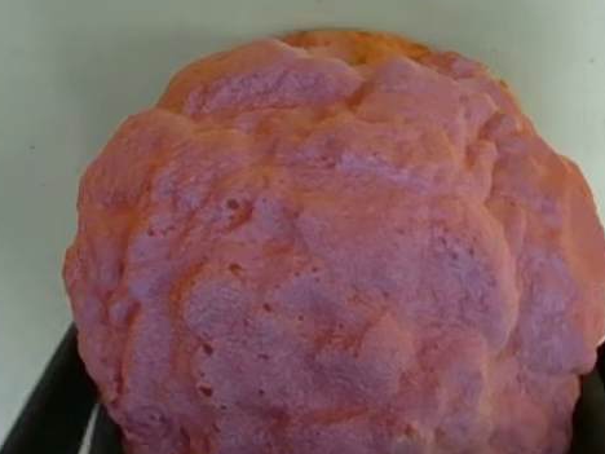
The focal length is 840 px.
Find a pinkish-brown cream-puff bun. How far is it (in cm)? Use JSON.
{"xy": [338, 304], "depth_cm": 8.9}
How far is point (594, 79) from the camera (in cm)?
11.9
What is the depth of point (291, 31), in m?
0.119
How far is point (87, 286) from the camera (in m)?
0.102
